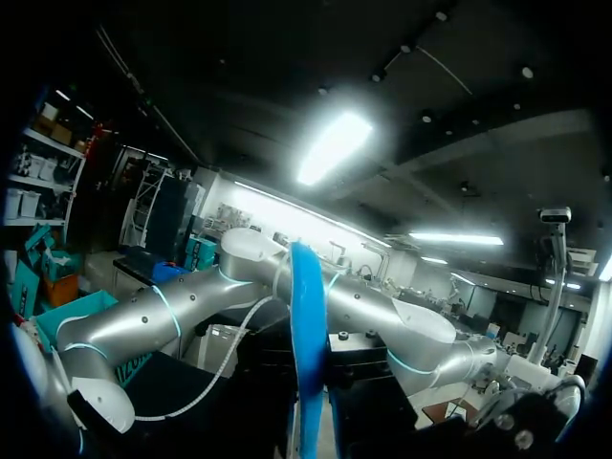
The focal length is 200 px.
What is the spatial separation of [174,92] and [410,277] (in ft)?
22.038

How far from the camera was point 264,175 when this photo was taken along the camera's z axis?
488.8cm

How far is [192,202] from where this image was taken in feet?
4.921

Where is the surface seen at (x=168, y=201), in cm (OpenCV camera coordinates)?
(-125.0, -31.0, 135.0)

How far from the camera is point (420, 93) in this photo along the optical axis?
50.18 inches

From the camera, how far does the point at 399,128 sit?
188.4 centimetres

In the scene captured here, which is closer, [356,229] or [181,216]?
[181,216]

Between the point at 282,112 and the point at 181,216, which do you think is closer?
the point at 181,216

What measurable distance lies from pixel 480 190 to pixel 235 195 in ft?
18.046

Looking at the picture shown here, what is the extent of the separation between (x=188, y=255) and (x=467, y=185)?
3463 mm

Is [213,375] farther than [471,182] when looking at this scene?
No

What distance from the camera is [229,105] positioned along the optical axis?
2.521 meters

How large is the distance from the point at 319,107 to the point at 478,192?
2.477 m

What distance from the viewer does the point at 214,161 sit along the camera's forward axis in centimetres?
455.1

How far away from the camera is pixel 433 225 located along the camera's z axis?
402.9 cm

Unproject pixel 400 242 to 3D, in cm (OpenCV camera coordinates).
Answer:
(225.8, 12.0, 516.9)

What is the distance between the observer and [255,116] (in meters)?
2.689
